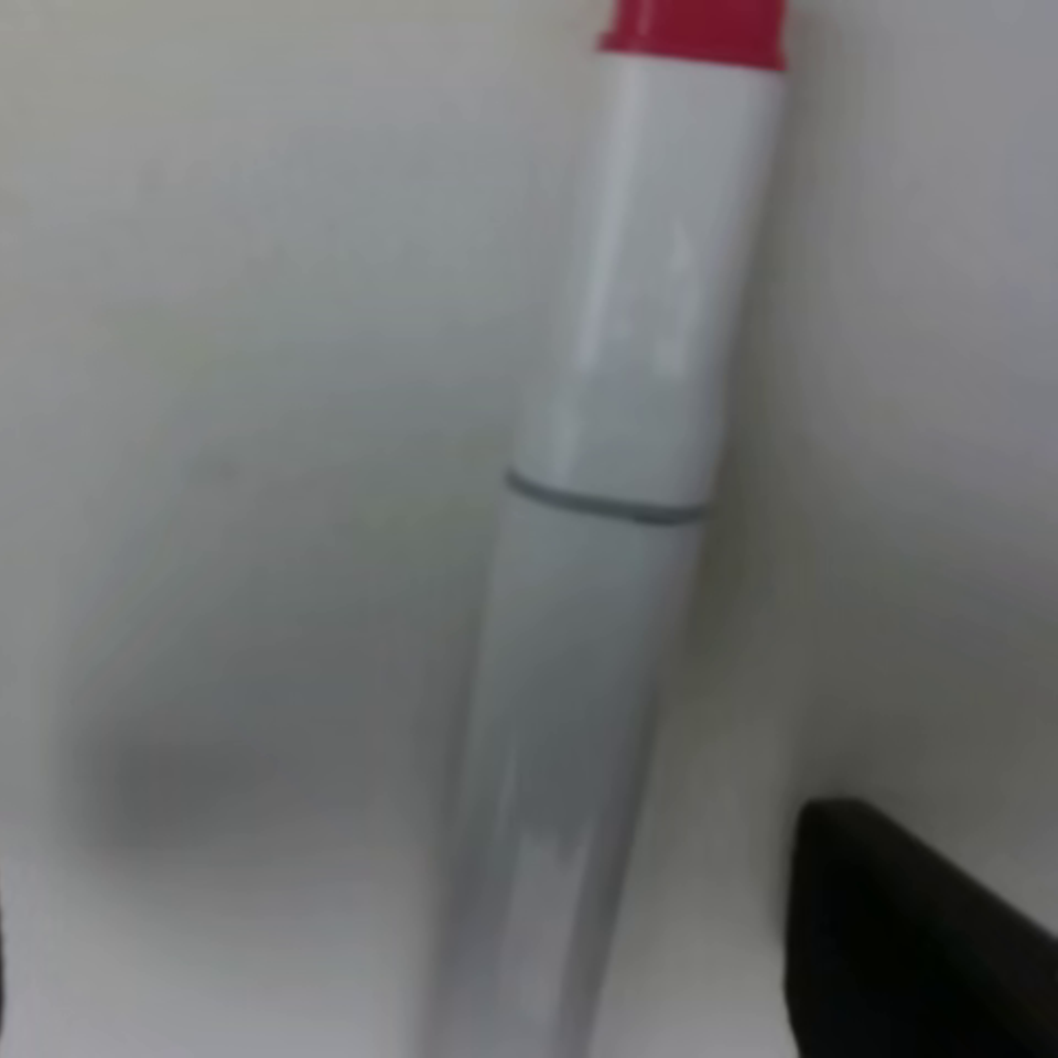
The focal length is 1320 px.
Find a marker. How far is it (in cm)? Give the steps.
Pixel: (596, 664)
Endpoints: (501, 505), (699, 549)
Span in the image = sqrt((699 - 501)^2 + (549 - 505)^2) = 203 px
Physical span ≈ 1.8 cm
Distance from the camera = focal length * physical span / span in the image = 1320 * 1.8 / 203 = 11.7 cm
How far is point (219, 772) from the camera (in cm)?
13.6
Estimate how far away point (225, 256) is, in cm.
11.9
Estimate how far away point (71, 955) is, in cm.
14.4
